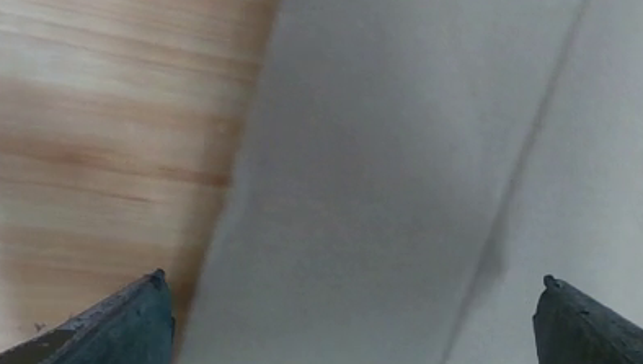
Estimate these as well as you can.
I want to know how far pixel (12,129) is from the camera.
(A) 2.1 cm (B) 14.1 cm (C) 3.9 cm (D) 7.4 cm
(B) 14.1 cm
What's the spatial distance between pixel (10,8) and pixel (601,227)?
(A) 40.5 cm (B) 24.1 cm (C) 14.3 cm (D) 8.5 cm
(C) 14.3 cm
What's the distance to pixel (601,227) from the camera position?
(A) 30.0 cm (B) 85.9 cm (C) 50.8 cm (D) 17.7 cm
(D) 17.7 cm
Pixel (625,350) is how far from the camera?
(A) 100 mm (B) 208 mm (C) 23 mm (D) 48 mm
(A) 100 mm
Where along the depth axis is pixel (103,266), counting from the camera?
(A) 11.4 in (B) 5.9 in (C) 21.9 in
(B) 5.9 in
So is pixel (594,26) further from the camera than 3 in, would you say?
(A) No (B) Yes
(B) Yes
